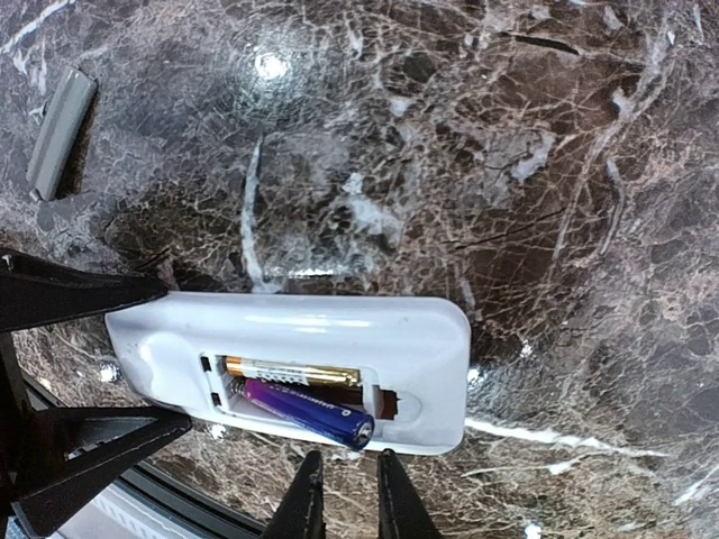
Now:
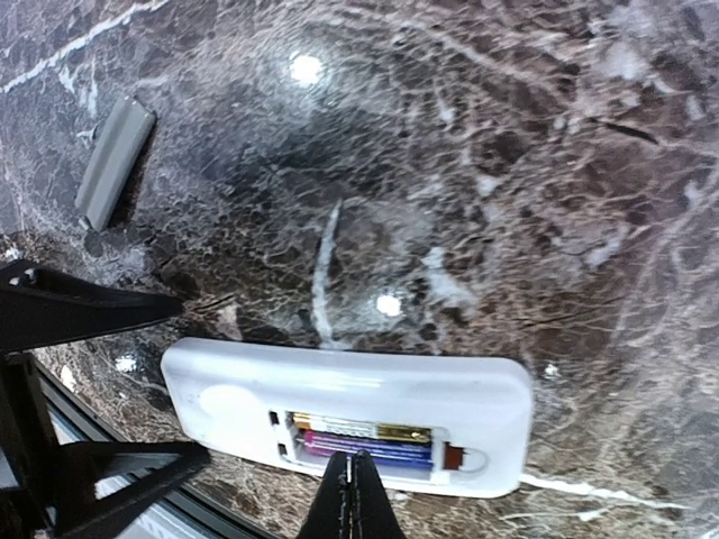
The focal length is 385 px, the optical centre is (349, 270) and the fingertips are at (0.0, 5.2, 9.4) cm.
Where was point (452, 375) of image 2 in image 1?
[379, 313]
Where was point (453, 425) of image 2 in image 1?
[382, 365]
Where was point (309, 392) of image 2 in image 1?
[239, 334]
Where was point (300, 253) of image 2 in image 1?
[227, 194]
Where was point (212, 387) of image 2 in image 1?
[148, 336]
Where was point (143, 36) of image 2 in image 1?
[87, 12]
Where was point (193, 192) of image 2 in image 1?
[130, 150]
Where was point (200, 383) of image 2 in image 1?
[136, 332]
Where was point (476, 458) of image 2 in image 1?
[410, 404]
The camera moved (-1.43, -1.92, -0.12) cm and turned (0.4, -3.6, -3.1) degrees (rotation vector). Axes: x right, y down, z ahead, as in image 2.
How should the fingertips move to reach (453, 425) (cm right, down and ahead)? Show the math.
Same point in image 1: (382, 365)
Lens distortion: too large to triangulate
Depth ≈ 9.6 cm
Right of the camera ≈ 2.8 cm
Down from the camera ≈ 4.2 cm
From the fingertips = (right, down, depth) − fingertips = (2.8, 4.2, 9.6) − (0.0, 5.2, 9.4) = (2.8, -1.0, 0.2) cm
Between the fingers? maybe
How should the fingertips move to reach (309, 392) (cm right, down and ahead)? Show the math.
Same point in image 1: (239, 334)
Lens distortion: small
Corrected for the turn = (239, 334) rotated by (-0.4, 3.6, 3.1) degrees = (261, 330)
Parallax in y = 330 − 392 = -62 px
Pixels from centre = 330 − 270 = 60 px
Depth = (focal length × move down − pixels from centre × move ahead) / parallax = (385 × (-1.92) − 60 × (-0.12)) / (-62) = (-739.2 − (-7.2)) / (-62) = -732 / (-62) = 11.8 cm
Right of the camera ≈ -1.3 cm
Down from the camera ≈ 3.9 cm
From the fingertips = (right, down, depth) − fingertips = (-1.3, 3.9, 11.8) − (0.0, 5.2, 9.4) = (-1.3, -1.3, 2.4) cm
Between the fingers? no
